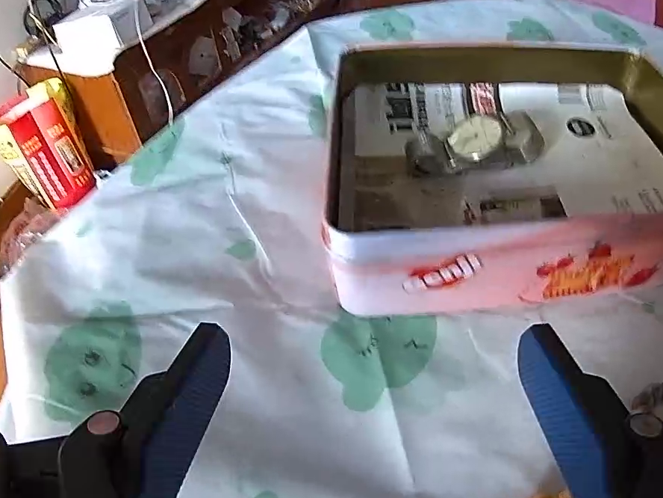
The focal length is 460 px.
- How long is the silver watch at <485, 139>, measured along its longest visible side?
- 0.074 m
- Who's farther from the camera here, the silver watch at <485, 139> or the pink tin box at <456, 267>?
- the silver watch
